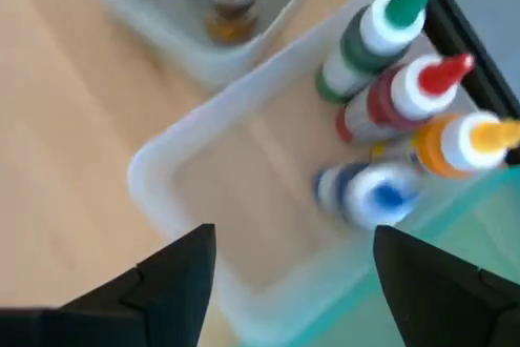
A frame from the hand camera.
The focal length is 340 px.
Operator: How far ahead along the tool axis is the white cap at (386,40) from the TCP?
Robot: 8.5cm.
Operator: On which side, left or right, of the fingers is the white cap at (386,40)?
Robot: Should be right.
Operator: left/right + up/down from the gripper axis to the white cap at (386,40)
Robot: The gripper should go 4.8cm right and 6.2cm up.
